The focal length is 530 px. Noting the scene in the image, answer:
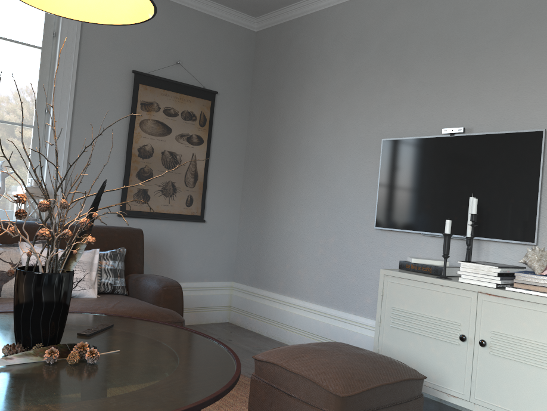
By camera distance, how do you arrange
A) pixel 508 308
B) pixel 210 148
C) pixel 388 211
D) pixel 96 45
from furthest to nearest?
1. pixel 210 148
2. pixel 96 45
3. pixel 388 211
4. pixel 508 308

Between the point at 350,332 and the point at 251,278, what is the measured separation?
122 cm

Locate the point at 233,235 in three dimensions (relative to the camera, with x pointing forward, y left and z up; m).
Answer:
(4.78, 0.36, -0.27)

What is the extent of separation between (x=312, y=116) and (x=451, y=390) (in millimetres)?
2338

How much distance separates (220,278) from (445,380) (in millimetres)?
2512

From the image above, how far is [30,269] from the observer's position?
1777 mm

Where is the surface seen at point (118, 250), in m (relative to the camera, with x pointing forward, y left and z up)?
(3.31, 0.97, -0.28)

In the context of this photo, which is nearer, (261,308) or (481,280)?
(481,280)

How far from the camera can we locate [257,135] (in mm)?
4698

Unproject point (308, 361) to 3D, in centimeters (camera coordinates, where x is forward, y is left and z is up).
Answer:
(214, -14, -63)

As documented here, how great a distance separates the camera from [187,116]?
14.3ft

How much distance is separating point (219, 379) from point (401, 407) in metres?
0.88

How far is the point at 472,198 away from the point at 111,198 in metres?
2.59

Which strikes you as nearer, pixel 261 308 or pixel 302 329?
pixel 302 329

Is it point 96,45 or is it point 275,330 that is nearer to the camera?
point 96,45

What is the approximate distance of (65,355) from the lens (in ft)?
5.53

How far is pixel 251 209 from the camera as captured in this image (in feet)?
15.4

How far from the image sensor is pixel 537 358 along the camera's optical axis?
2253 millimetres

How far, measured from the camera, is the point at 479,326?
246cm

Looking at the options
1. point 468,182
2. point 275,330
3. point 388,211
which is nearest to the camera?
point 468,182

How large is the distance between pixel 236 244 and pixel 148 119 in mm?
1393

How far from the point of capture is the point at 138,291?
322 centimetres

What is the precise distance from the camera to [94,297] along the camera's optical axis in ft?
9.79
